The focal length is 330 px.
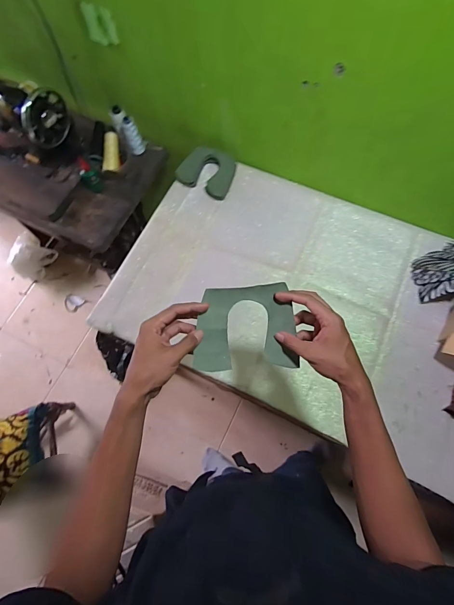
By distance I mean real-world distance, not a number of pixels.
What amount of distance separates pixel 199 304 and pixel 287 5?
561 millimetres

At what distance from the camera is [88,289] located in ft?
5.68

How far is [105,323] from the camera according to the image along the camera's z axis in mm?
850

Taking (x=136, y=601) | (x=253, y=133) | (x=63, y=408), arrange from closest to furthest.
(x=136, y=601), (x=253, y=133), (x=63, y=408)

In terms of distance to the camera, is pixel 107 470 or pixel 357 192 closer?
pixel 107 470

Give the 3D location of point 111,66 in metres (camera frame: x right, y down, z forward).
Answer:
(-0.323, -0.656, 0.923)

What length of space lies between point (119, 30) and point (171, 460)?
145.4cm

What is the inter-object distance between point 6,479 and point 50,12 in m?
1.34

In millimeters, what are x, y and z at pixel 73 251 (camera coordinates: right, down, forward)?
(-824, -275, 1781)

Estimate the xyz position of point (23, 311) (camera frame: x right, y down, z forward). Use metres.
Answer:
(-1.039, 0.046, 1.697)

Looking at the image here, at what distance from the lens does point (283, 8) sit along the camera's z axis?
0.59 meters

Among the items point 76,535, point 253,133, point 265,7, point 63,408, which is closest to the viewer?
point 76,535

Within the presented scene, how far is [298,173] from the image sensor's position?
3.102 ft

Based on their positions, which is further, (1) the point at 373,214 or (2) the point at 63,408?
(2) the point at 63,408

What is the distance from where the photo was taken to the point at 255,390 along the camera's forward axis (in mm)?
774

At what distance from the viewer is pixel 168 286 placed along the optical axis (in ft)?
2.88

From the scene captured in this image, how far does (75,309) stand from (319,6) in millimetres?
1541

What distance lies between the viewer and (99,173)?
0.96 metres

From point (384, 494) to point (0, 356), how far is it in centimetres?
176.2

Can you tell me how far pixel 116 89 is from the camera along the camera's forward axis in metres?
0.99

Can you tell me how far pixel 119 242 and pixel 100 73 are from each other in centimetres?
57.5

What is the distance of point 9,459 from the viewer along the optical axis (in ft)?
3.55

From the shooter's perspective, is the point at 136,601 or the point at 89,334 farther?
the point at 89,334
